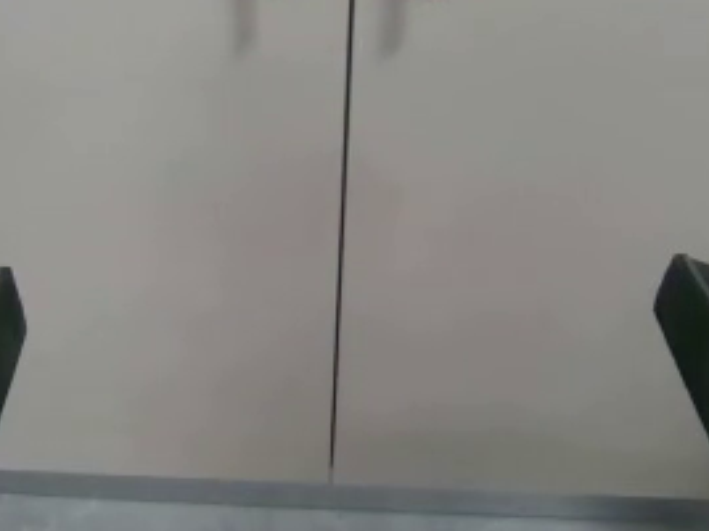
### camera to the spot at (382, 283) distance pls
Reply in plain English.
In this image, the depth of the spot at (382, 283) is roughly 23.6 inches.

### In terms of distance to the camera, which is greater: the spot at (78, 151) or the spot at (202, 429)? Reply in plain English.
Given the spot at (78, 151) and the spot at (202, 429), the farther one from the lens is the spot at (202, 429).

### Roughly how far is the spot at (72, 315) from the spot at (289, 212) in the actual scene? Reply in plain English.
Measured point to point, the spot at (72, 315) and the spot at (289, 212) are 7.3 inches apart.

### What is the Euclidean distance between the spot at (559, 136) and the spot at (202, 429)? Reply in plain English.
From the spot at (559, 136) to the spot at (202, 429) it is 14.3 inches.

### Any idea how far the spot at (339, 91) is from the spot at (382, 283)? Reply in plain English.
Taking depth into account, the spot at (339, 91) and the spot at (382, 283) are 5.8 inches apart.

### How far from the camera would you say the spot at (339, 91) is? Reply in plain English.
The spot at (339, 91) sits 20.0 inches from the camera.

